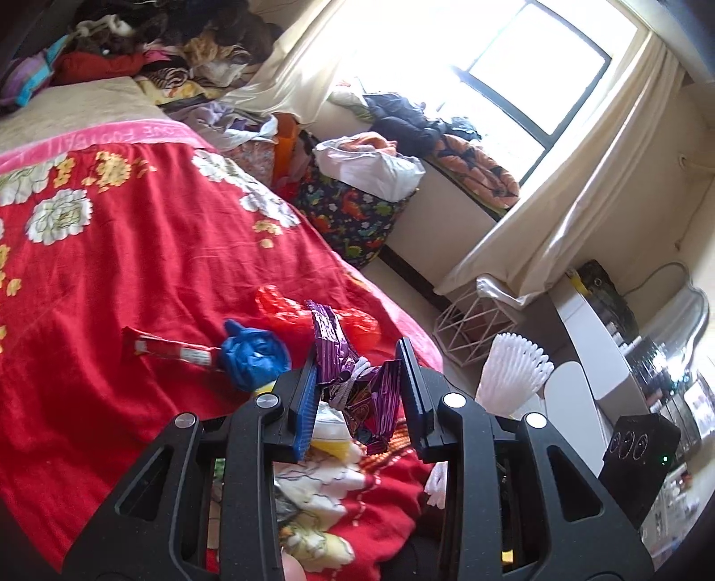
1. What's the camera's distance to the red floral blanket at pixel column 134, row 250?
The range from the camera to the red floral blanket at pixel column 134, row 250 is 22.1 cm.
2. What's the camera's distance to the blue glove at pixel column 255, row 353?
The range from the camera to the blue glove at pixel column 255, row 353 is 21.9 cm.
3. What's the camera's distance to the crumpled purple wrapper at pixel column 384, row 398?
The range from the camera to the crumpled purple wrapper at pixel column 384, row 398 is 10.7 cm.
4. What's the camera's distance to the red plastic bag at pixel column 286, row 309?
The range from the camera to the red plastic bag at pixel column 286, row 309 is 27.8 cm.
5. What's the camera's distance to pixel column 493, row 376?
The range from the camera to pixel column 493, row 376 is 18.1 cm.
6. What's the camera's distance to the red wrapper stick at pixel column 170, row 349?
The range from the camera to the red wrapper stick at pixel column 170, row 349 is 16.4 cm.
